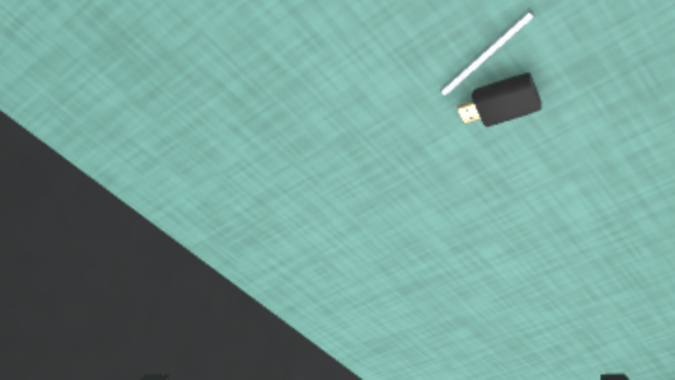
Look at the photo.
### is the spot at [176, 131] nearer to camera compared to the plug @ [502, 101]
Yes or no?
No.

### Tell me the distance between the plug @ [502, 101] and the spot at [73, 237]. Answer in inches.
19.8 inches.

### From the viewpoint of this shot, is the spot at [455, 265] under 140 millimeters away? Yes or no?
No.

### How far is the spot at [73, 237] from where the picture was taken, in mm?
647 millimeters.

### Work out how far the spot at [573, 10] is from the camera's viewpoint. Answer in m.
0.220 meters.

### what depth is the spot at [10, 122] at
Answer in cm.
65.1 centimeters.

